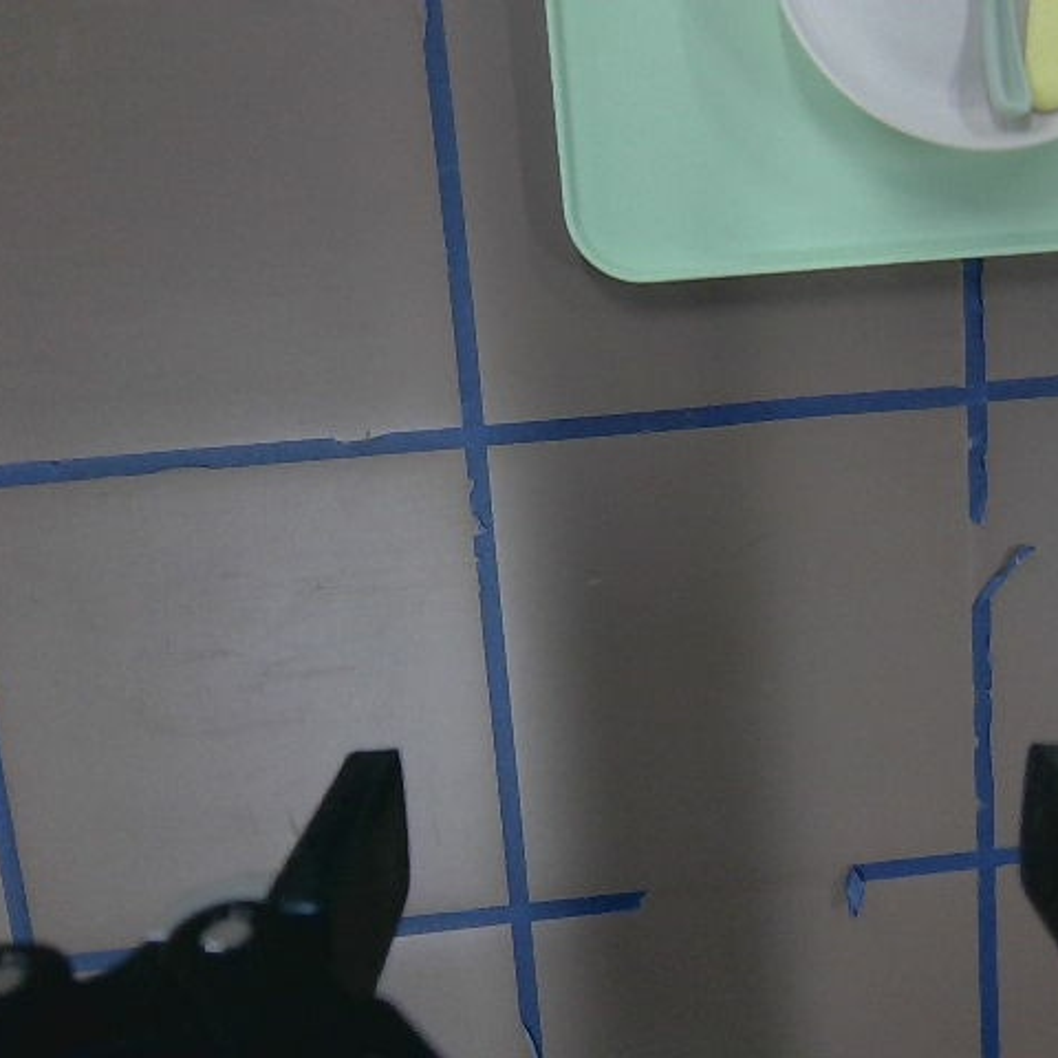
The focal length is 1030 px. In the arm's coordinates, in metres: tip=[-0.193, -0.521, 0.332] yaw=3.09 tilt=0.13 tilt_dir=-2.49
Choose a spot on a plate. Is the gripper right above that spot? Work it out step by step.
Plate: at (907, 56)
Going straight down, the gripper lands at: (609, 523)
Error right in the image ~ 0.136 m
Error up in the image ~ 0.207 m
Image right, in the arm's axes = (cos(yaw), sin(yaw)) = (cos(3.09), sin(3.09)) = (-0.999, 0.052)
Image up, in the arm's axes = (-sin(yaw), cos(yaw)) = (-0.052, -0.999)
Move = error right * image right + error up * image up = 0.136 * (-0.999, 0.052) + 0.207 * (-0.052, -0.999) = (-0.147, -0.200) m
Target = tip + move = (-0.193, -0.521) + (-0.147, -0.200) = (-0.340, -0.721) m
Length of the move = sqrt((-0.147)**2 + (-0.200)**2) = 0.248 m
Lined up (within 0.02 m)? 0.248 >= 0.02, so no
